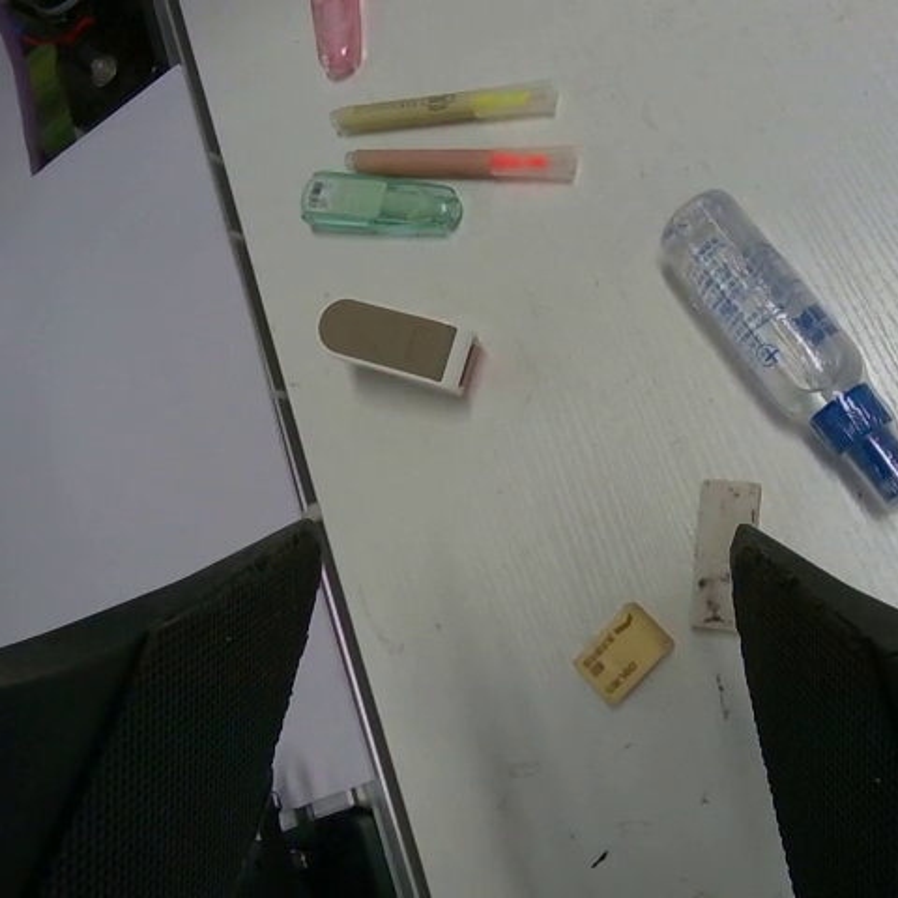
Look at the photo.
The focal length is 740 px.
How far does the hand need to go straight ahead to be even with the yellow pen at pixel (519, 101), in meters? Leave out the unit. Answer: 0.253
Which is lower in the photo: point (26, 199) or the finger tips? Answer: The finger tips.
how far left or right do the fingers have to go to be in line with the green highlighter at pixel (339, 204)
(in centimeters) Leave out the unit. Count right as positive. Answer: -9.8
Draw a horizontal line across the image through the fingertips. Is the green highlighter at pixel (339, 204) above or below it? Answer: Above.
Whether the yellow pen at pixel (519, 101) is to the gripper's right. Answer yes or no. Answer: No.
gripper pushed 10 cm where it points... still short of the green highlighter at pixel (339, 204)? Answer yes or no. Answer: Yes.
